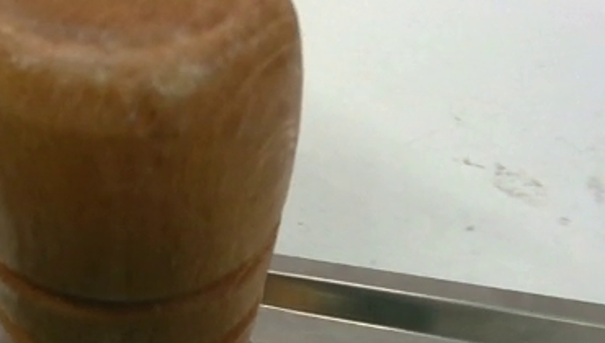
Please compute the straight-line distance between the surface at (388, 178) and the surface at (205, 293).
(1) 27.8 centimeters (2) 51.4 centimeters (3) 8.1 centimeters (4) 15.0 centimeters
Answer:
(1) 27.8 centimeters
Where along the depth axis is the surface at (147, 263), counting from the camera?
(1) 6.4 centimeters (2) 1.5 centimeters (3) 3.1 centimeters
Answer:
(1) 6.4 centimeters
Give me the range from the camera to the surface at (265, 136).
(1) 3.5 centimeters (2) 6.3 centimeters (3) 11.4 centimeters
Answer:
(2) 6.3 centimeters
